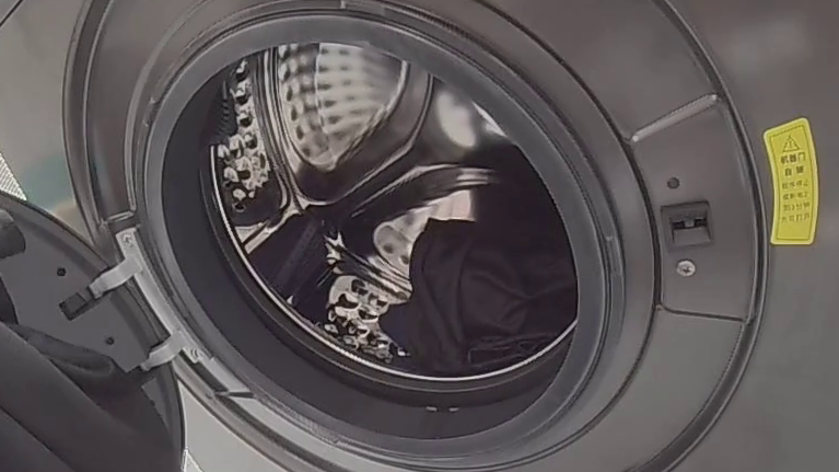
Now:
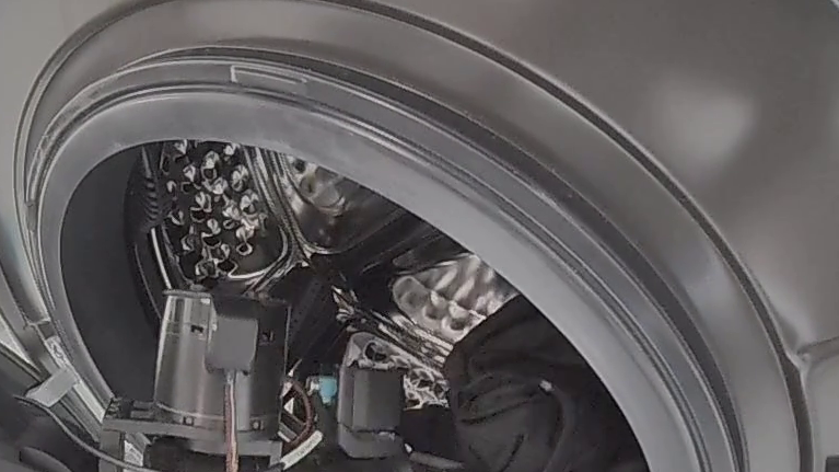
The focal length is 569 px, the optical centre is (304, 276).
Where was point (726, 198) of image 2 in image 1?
[579, 59]
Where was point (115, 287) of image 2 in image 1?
[190, 181]
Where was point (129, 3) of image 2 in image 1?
out of view
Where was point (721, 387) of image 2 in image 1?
[595, 164]
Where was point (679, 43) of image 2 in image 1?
out of view
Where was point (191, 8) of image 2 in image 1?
out of view
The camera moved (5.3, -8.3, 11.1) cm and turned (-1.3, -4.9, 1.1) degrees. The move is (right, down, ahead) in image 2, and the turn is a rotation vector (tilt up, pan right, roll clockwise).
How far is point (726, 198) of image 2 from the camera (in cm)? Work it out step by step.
Same point in image 1: (579, 59)
Lens distortion: too large to triangulate
Depth ~ 9.0 cm
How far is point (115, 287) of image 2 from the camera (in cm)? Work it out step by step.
Same point in image 1: (190, 181)
Lens distortion: small
Corrected for the turn = (190, 181) rotated by (1.3, 4.9, -1.1) degrees = (238, 171)
Disparity in x = 238 - 115 = 123 px
Pixels from centre = 238 - 304 = -66 px
Depth = (focal length * move right - pixels from centre * move ahead) / disparity = (569 * 5.3 - (-66) * 11.1) / 123 = (3015.7 - (-732.6)) / 123 = 3748.3 / 123 = 30.5 cm
